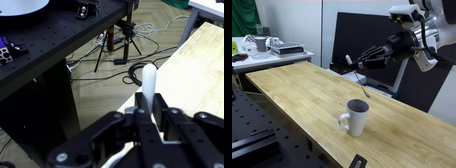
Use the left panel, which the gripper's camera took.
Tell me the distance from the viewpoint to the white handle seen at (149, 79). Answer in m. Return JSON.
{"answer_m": 0.154}
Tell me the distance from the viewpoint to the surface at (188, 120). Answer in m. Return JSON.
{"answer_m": 0.113}
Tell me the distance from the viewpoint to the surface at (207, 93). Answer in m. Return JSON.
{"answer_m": 0.539}
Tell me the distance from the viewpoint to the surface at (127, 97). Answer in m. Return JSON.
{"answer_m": 1.362}
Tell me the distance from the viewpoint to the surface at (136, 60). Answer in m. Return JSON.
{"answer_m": 1.670}
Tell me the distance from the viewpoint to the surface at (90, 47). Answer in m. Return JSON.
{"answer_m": 1.757}
